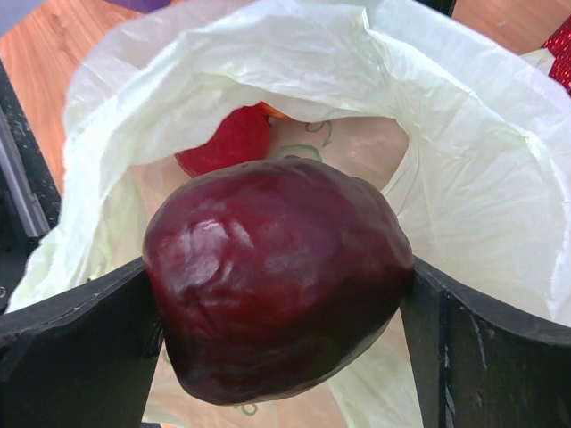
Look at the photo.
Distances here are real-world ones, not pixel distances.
Query: How far from the spot at pixel (211, 221) is the spot at pixel (12, 348)?
Result: 4.8 cm.
Query: Estimate how far from the lens the spot at pixel (211, 221) is.
Result: 10.0 cm.
Query: closer to camera: the spot at pixel (288, 32) or the spot at pixel (393, 259)?
Result: The spot at pixel (393, 259).
